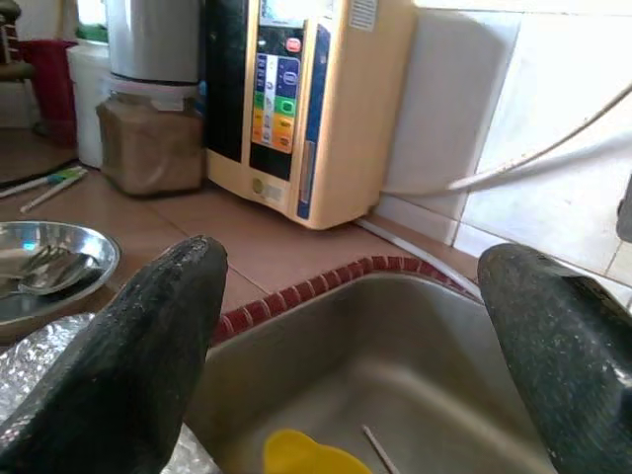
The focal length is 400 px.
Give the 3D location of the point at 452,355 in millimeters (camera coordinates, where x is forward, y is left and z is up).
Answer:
(434, -156, -140)

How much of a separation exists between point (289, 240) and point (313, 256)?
4.1cm

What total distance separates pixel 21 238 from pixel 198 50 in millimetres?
316

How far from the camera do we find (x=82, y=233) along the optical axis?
345mm

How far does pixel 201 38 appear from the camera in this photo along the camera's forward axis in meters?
0.511

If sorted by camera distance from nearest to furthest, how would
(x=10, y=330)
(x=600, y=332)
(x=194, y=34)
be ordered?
1. (x=600, y=332)
2. (x=10, y=330)
3. (x=194, y=34)

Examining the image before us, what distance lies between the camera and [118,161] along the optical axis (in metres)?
0.503

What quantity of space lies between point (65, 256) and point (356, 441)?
1.080 feet

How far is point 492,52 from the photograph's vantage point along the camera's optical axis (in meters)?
0.437

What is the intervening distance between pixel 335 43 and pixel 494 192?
251 mm

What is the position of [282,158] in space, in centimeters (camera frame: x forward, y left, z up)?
(45.0, 3.5, 8.2)

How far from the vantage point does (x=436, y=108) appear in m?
0.490

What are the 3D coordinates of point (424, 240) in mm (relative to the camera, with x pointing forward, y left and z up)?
(519, -147, -14)

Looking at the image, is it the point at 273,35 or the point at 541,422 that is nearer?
the point at 541,422

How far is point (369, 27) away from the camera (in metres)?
0.391

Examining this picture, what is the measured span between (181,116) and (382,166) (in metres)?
0.269

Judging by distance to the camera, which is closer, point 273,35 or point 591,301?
point 591,301

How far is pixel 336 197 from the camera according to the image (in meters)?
0.452

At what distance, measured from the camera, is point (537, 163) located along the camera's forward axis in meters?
0.424

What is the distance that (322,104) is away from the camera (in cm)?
39.9

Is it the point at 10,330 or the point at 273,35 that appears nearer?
the point at 10,330

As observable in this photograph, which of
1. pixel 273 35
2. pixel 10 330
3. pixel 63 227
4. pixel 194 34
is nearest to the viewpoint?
pixel 10 330

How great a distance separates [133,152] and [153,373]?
0.481m
